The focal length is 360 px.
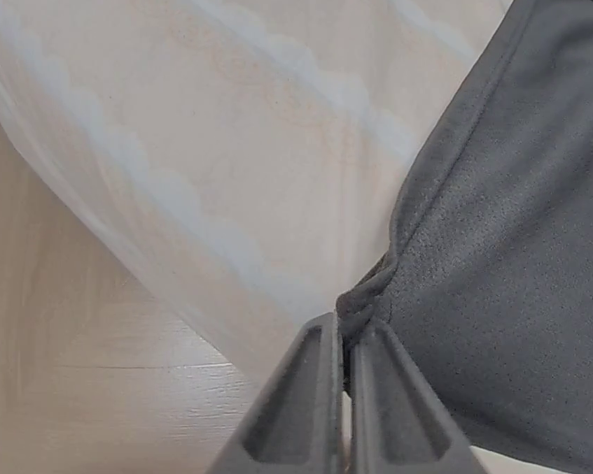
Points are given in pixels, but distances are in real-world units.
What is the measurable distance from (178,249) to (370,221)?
0.245 ft

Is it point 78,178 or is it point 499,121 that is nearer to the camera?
point 499,121

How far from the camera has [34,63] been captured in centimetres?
14.6

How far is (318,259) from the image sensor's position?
12.9cm

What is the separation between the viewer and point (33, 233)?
1.708ft

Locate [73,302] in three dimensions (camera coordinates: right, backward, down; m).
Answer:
(-0.322, -0.507, 0.107)

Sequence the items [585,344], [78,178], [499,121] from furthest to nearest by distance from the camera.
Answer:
[78,178], [499,121], [585,344]

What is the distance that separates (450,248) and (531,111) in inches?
3.41

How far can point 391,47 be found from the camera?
5.93 inches

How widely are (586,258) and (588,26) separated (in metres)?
0.165

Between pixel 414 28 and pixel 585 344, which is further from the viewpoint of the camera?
pixel 414 28

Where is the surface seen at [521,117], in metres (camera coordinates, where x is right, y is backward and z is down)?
(0.102, -0.139, -0.050)

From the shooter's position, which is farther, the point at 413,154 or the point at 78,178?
the point at 78,178

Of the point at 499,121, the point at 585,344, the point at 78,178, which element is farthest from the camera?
the point at 78,178

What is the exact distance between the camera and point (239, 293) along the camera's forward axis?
5.40 inches

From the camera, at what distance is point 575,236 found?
126 mm

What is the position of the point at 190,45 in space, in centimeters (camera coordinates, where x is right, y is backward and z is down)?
(-4.8, -13.9, -7.9)

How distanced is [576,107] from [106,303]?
0.580 m

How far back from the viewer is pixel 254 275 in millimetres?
132

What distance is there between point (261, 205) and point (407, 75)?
0.291 ft

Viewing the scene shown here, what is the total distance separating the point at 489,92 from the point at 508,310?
9.6 cm

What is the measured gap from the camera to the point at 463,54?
0.514 ft

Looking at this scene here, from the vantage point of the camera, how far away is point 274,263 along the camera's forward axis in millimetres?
130
